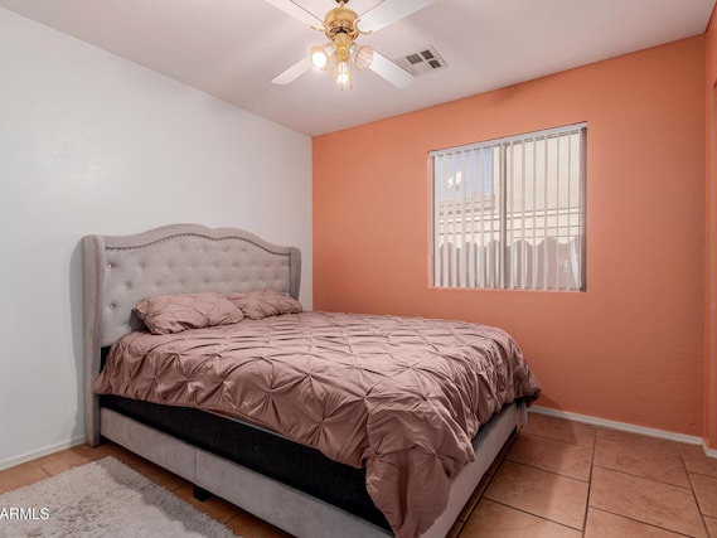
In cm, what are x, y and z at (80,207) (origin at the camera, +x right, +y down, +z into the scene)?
(-181, -40, 245)

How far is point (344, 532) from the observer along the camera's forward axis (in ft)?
4.32

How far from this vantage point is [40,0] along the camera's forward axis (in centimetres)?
209

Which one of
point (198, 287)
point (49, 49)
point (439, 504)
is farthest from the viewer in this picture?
point (198, 287)

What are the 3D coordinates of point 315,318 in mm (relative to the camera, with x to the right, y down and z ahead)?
(-352, 406, 3086)

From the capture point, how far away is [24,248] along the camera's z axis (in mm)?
2226

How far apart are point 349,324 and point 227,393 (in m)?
1.20

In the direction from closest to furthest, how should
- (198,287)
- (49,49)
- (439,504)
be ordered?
(439,504), (49,49), (198,287)

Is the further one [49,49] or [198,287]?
[198,287]

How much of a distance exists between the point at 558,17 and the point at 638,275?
5.68ft

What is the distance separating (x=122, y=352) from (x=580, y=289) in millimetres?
3185

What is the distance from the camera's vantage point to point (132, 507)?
175cm

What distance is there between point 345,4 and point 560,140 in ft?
6.19

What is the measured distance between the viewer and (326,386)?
141 cm

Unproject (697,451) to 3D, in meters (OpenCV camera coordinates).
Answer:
(2.07, 1.11, 2.25)

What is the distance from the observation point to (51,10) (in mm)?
2175

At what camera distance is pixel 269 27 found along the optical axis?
7.49 feet

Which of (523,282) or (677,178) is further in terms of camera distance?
(523,282)

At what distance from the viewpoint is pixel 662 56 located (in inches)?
96.2

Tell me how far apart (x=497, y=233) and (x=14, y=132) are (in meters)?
3.36

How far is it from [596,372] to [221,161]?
345 cm

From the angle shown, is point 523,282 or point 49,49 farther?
point 523,282

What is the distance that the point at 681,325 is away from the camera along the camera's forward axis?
7.91 feet
